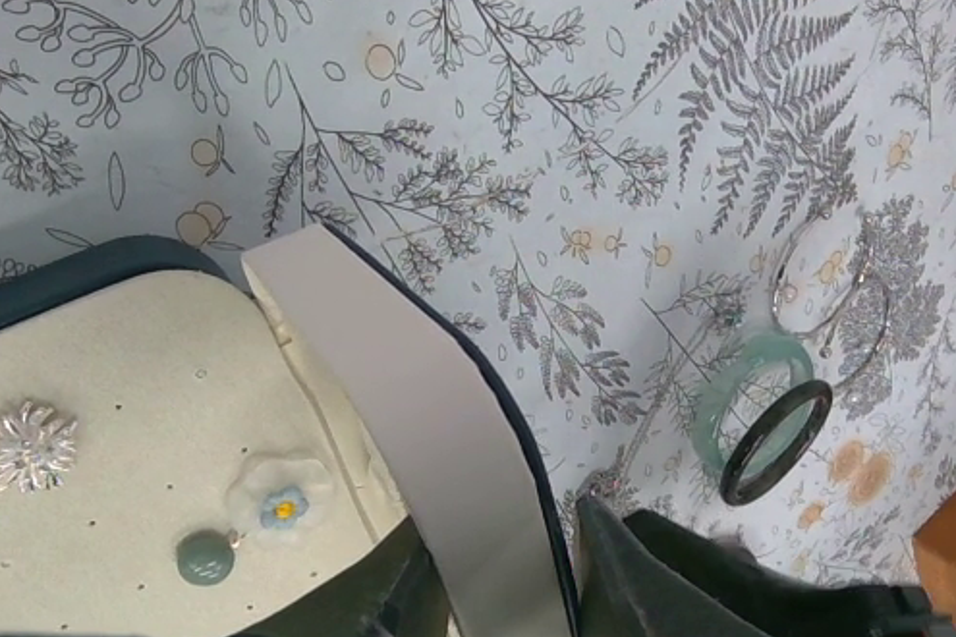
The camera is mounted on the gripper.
1. Which direction should the grey-blue bead seen at (203, 553) be nudged, left or right, to bring it sideways toward the sparkly flower seen at (31, 450) in the picture?
left
2. With y measured upward from the image's bottom edge, is the y of the grey-blue bead seen at (203, 553) less than the y of the sparkly flower seen at (31, 450)?
yes
3. Which side of the sparkly flower seen at (31, 450) would I tap, right or left as seen in the image, to move it farther from the grey-blue bead seen at (203, 553)?
right
4. Does a band rising from the image's bottom edge touch the sparkly flower seen at (31, 450) before it touches the grey-blue bead seen at (203, 553)?
no
